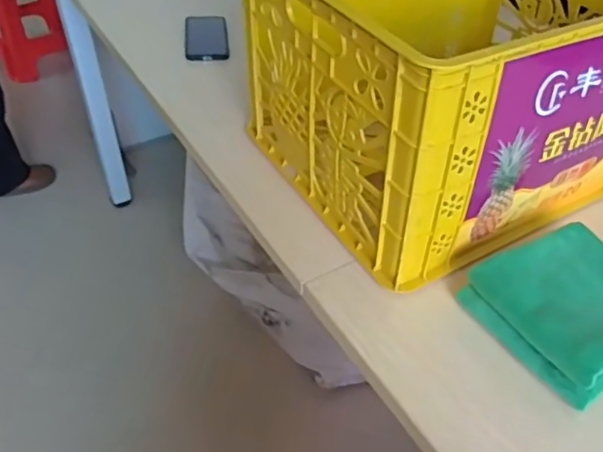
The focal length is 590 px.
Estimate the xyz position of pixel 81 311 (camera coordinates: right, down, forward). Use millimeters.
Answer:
(-797, 310, 2298)

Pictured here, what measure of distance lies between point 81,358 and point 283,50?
74.71 inches

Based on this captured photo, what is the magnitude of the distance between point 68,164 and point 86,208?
0.548 ft

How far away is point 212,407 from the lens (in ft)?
5.919

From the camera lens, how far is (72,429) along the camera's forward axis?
2.285 metres

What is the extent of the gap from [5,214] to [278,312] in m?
1.282

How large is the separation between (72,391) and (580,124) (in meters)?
2.126

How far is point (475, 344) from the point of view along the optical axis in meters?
0.595

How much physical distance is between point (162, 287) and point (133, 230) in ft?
0.789

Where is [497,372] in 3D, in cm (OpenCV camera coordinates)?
(19.8, 14.6, 57.6)

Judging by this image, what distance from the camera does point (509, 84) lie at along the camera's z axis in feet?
1.703

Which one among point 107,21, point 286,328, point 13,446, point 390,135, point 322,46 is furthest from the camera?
point 13,446

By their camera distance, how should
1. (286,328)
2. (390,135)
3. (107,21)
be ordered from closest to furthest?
(390,135)
(286,328)
(107,21)

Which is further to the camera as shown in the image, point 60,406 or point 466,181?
point 60,406

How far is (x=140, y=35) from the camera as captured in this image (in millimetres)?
2047

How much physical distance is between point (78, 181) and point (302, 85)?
68.44 inches

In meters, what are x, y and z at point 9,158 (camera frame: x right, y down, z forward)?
(-1.006, -0.242, 2.179)

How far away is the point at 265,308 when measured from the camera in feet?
4.813

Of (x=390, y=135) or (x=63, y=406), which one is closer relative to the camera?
(x=390, y=135)

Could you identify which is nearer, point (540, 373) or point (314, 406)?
point (540, 373)

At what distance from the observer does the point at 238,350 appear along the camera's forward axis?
177.2 centimetres

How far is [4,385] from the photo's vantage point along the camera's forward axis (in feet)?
7.456

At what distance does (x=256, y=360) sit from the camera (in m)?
1.752
